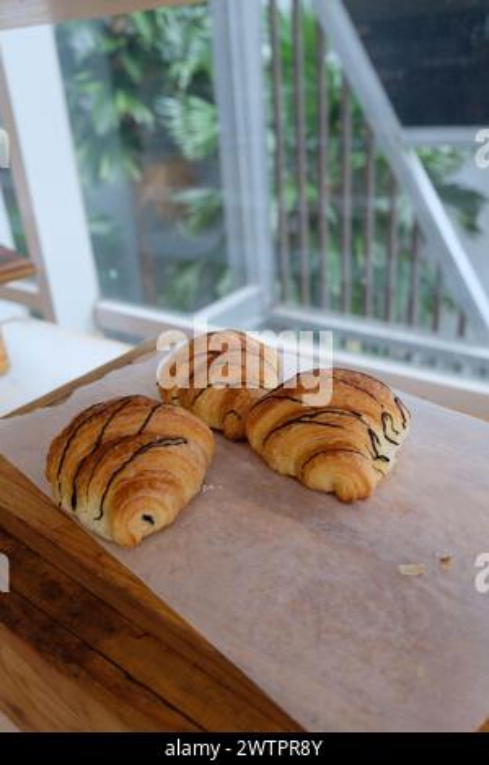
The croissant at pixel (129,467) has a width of 8.6 centimetres.
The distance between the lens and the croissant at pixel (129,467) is 60.9 centimetres.
